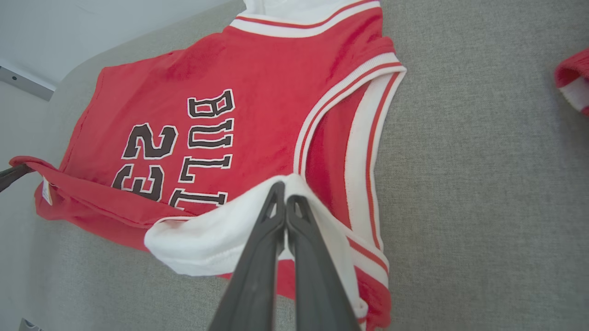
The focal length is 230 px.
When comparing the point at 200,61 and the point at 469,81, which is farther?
the point at 200,61

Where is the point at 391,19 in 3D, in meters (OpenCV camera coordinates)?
(0.083, -0.123, 0.188)

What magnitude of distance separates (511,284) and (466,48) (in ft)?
0.508

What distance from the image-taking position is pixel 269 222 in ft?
0.255

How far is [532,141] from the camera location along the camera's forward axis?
128mm

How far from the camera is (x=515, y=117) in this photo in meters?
0.135

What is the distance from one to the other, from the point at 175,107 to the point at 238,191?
0.131 m

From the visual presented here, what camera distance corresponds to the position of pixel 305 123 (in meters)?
0.179

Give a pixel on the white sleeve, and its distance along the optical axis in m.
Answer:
(206, 239), 0.137 m

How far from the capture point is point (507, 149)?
132 millimetres

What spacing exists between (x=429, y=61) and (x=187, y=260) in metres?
0.215

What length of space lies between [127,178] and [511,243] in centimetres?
32.2

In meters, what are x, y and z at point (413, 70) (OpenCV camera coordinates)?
(0.089, -0.069, 0.166)

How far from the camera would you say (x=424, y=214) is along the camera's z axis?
5.44 inches

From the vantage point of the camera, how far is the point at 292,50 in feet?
0.671

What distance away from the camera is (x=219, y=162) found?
198mm

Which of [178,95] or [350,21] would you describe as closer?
[350,21]

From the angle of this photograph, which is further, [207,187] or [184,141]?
[184,141]
